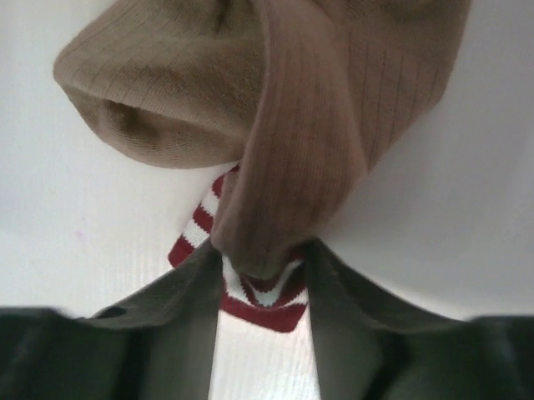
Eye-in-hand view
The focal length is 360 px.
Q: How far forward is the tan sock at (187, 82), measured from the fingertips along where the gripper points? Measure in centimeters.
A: About 3.3 cm
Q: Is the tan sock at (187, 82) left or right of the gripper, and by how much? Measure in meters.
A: Left 0.028 m
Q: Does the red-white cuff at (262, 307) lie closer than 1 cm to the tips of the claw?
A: No
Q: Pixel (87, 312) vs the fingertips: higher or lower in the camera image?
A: Lower
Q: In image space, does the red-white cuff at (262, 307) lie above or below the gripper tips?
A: Below
